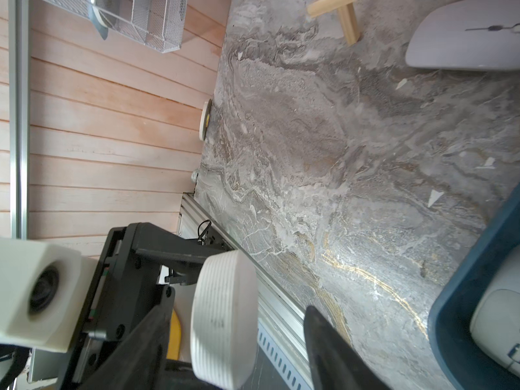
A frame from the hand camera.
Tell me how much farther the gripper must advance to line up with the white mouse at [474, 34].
17.9 cm in the pointing direction.
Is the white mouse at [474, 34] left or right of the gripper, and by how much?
Just about 21.8 cm to the right.
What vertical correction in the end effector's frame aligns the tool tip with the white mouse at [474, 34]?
It's 11.9 cm up.
